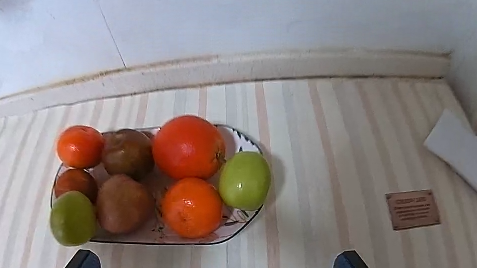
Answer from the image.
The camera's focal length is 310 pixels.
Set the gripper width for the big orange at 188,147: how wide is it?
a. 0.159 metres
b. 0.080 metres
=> b
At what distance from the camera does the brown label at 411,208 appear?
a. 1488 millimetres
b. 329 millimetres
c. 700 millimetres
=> b
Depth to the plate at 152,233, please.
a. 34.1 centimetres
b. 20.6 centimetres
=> a
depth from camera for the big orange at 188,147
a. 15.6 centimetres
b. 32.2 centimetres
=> b
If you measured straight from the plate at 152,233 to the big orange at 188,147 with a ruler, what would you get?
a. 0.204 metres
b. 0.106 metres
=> b
